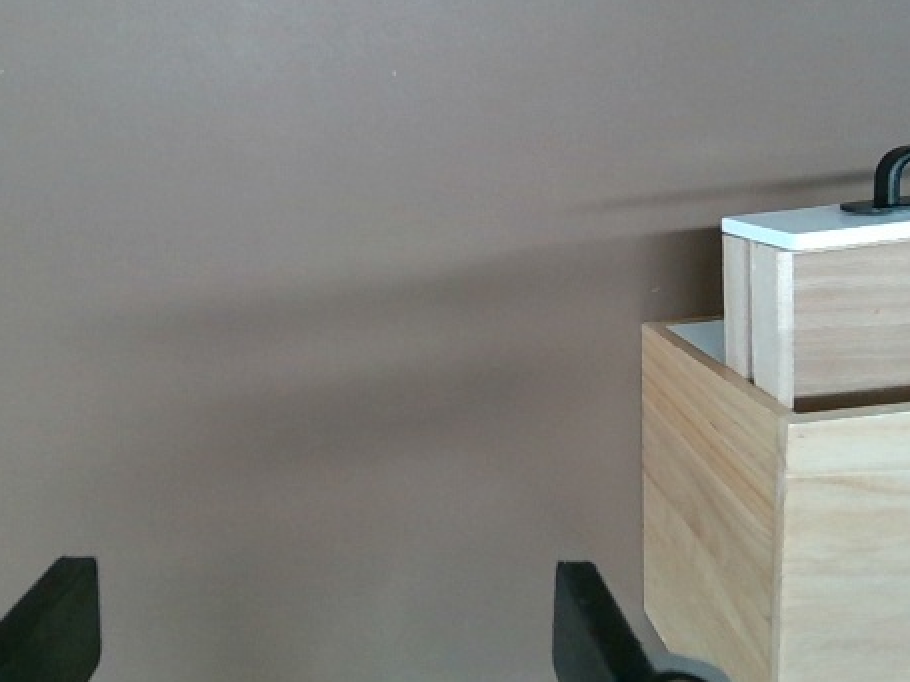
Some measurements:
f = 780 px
[request] How far laterally do the gripper fingers have to travel to be aligned with the box at (855, 557)? (Unit: cm) Positive means right.
[reply] 27.0
[request] how far forward along the gripper's axis is the box at (855, 557) relative to the finger tips
(Unit: cm)
[reply] 24.7
